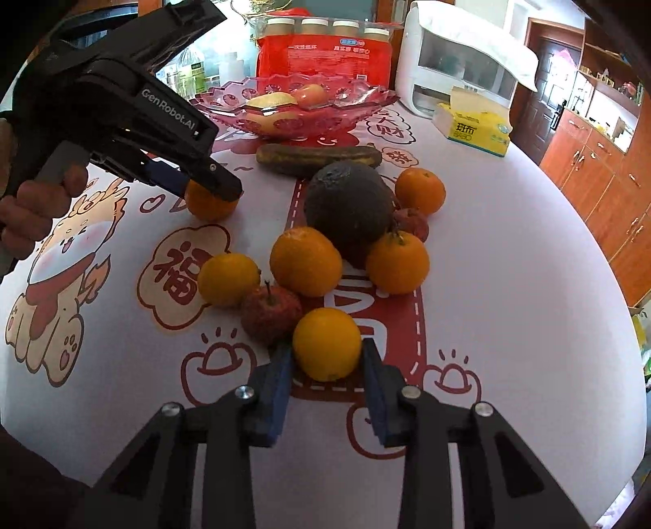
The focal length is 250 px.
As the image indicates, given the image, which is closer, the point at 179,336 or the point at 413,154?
the point at 179,336

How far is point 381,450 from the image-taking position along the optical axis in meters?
0.10

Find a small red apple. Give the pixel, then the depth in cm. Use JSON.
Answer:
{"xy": [271, 315], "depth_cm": 11.5}

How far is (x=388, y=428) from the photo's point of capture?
0.210 feet

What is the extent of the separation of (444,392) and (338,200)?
0.12 m

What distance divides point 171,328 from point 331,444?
0.11 metres

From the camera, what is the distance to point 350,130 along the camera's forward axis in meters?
0.31

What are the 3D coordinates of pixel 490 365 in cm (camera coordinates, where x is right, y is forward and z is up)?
(10.5, 12.7, -5.4)

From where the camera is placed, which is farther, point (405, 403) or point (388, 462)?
point (388, 462)

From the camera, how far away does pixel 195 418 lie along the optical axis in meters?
0.06

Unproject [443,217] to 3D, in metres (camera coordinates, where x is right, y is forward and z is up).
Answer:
(0.109, 0.207, 0.058)

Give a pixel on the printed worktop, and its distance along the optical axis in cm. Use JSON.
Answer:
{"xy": [509, 285], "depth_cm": 16.6}

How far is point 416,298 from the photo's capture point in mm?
154

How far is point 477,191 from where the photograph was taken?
247 millimetres

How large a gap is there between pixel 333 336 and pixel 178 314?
3.96 inches

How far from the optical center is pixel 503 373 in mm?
124

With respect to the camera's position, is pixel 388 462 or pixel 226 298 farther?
pixel 226 298

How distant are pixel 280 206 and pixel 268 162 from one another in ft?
0.19

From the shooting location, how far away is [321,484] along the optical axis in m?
0.09
